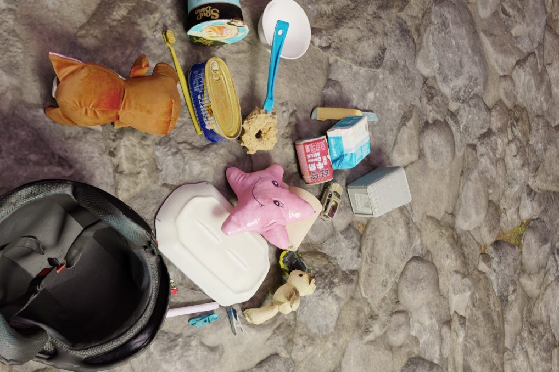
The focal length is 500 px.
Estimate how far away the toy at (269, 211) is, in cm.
94.4
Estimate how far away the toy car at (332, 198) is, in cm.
110.5
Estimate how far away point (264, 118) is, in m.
0.936
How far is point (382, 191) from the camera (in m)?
1.112
